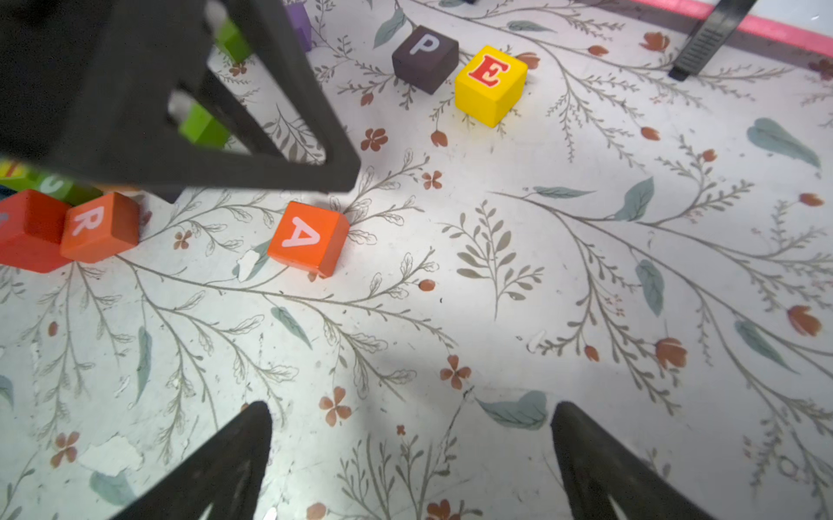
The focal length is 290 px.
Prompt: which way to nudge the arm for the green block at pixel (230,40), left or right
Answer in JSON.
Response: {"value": "left"}

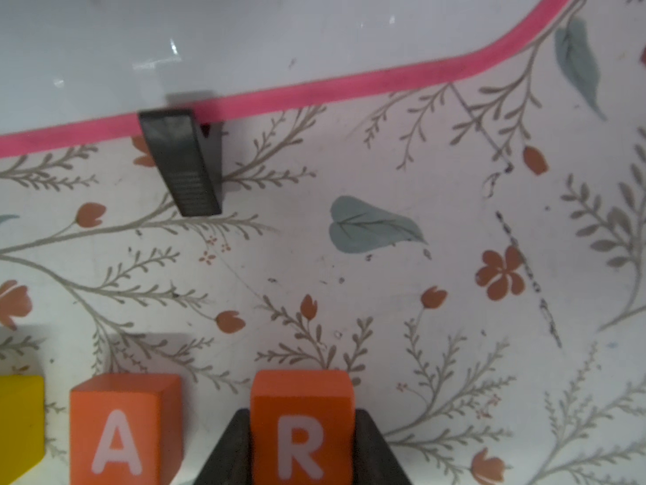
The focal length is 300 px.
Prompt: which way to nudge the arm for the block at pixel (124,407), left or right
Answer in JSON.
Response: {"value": "left"}

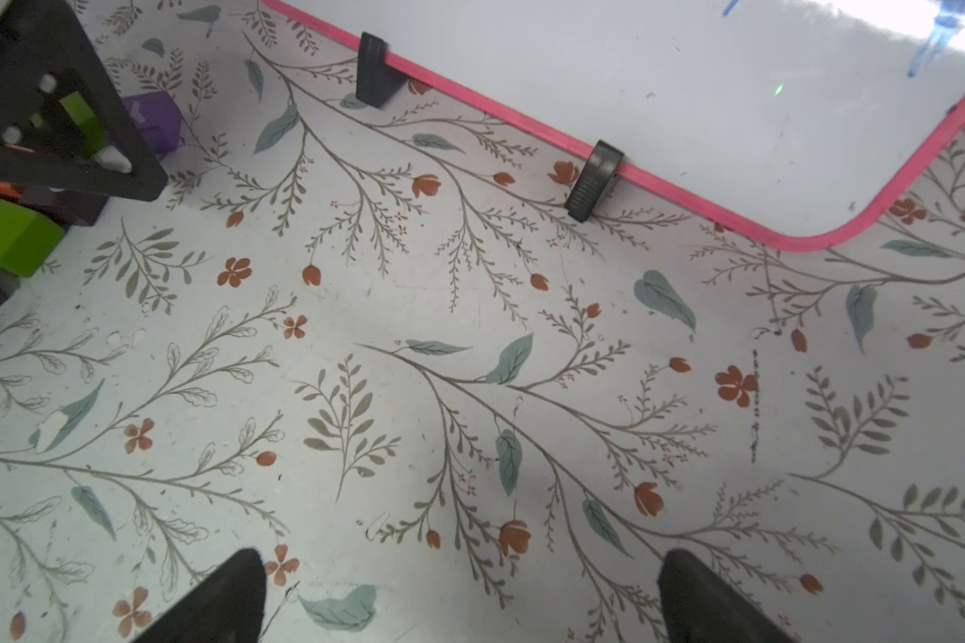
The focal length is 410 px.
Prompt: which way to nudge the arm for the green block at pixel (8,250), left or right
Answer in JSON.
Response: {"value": "left"}

